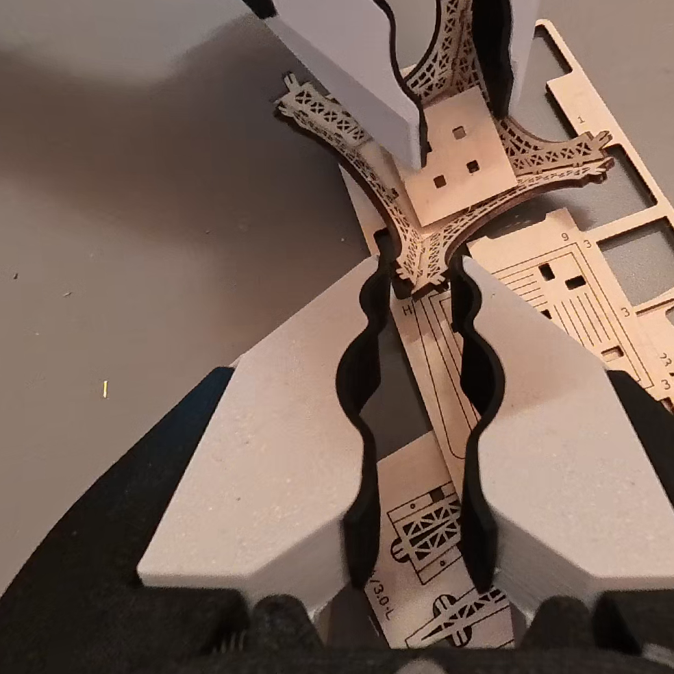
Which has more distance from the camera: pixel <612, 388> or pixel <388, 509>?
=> pixel <388, 509>
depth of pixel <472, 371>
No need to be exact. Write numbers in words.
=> four inches
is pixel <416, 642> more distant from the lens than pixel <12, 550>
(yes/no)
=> no
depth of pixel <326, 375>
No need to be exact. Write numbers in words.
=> four inches
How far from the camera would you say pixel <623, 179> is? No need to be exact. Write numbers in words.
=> six inches
